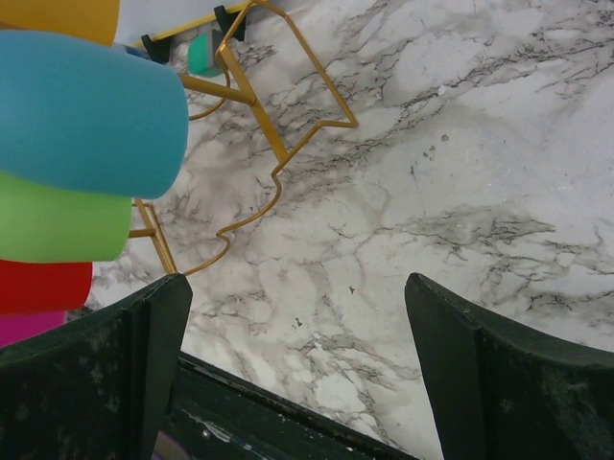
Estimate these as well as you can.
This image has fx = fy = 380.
Could you tell me how far apart pixel column 523, row 89 and pixel column 22, row 364 really are, in centimetres? 30.2 centimeters
Estimate the distance between the camera and pixel column 381, row 354. Use centimetres. 34.1 centimeters
I'd like the distance from the camera to pixel column 22, row 364. Use centimetres. 6.5 centimeters
Judging from the image, how far is pixel column 233, row 240 from pixel column 258, row 277, in centimetres? 5.8 centimeters
Does pixel column 59, row 24 lie beyond 10 centimeters of the camera? yes
distance camera pixel column 258, row 277
Use centimetres. 43.1 centimeters
Assess if pixel column 523, row 89 is at a larger distance from the camera than pixel column 233, row 240. no
I want to know how far pixel column 292, row 290 is from pixel column 381, row 354. Use centimetres. 11.4 centimeters
